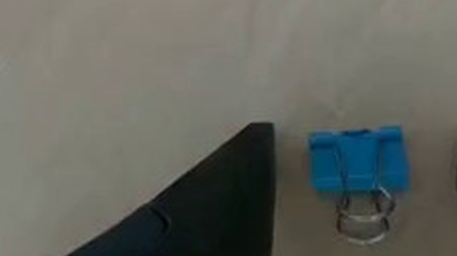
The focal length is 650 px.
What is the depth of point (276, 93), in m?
0.110
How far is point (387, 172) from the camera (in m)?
0.100
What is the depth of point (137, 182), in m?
0.107
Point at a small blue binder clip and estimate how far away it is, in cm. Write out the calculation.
Pixel: (357, 156)
Endpoints: (356, 131), (364, 242)
Apparent size = √((364 - 356)² + (242 - 131)²) = 111 px
True size ≈ 1.8 cm
Depth = focal length × true size / apparent size = 650 × 1.8 / 111 = 10.5 cm
